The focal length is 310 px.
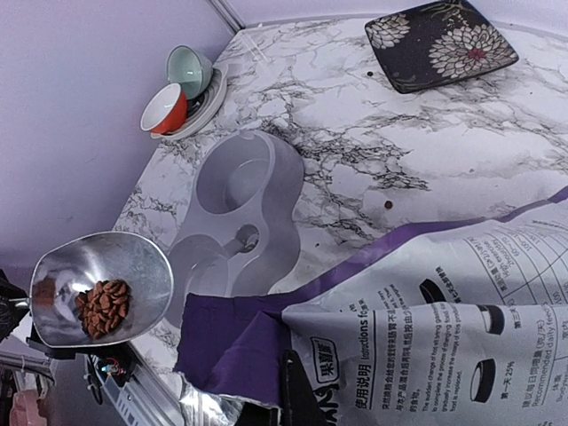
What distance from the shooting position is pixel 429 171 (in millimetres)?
319

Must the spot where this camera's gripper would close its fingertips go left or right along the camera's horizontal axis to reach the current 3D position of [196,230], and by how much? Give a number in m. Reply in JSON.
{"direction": "left", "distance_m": 0.105}

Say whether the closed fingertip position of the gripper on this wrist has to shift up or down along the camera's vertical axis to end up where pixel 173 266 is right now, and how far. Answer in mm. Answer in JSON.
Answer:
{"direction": "down", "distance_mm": 26}

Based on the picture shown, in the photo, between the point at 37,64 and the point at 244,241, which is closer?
the point at 244,241

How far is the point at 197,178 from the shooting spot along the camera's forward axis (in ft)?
1.407

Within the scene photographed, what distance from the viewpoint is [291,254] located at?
353 mm

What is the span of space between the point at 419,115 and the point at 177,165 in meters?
0.431

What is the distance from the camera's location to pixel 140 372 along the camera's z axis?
0.406m

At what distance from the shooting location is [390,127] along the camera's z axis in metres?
0.368

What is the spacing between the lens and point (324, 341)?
0.114 metres

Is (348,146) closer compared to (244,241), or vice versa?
(244,241)

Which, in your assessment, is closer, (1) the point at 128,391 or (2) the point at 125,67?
(1) the point at 128,391

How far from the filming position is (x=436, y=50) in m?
0.367

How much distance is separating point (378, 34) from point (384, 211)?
30.6 centimetres

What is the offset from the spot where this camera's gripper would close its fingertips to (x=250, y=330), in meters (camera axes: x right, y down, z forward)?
(-0.010, -0.009, 0.009)

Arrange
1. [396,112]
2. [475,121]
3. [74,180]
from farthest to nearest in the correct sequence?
1. [74,180]
2. [396,112]
3. [475,121]

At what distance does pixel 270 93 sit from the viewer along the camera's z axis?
0.513 meters

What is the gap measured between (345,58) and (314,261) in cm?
34.0

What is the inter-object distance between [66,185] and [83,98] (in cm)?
18.2

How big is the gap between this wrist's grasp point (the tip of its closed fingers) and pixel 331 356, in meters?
0.029

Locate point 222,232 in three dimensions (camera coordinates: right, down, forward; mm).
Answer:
(-66, 26, 365)

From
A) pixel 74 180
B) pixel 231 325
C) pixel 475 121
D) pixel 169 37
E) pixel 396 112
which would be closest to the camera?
pixel 231 325

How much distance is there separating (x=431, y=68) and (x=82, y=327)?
1.552 feet

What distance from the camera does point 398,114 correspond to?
1.211ft

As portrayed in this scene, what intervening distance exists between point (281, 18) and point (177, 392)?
2.523 ft

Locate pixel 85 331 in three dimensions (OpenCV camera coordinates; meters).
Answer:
(-0.110, 0.070, 0.144)

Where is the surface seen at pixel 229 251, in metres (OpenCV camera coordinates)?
(-0.056, 0.048, 0.356)
